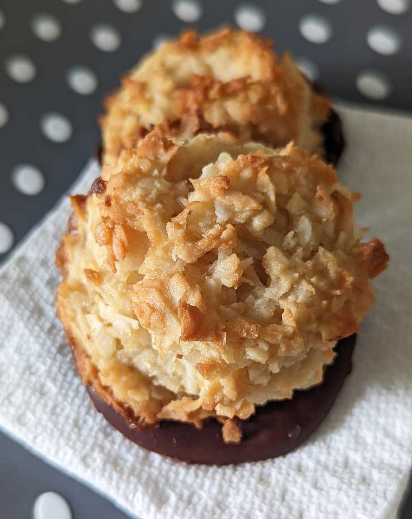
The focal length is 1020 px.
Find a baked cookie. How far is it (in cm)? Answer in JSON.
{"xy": [210, 279], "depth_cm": 15.9}
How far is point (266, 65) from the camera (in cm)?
18.8
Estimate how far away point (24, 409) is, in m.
0.18
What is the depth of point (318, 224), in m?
0.17
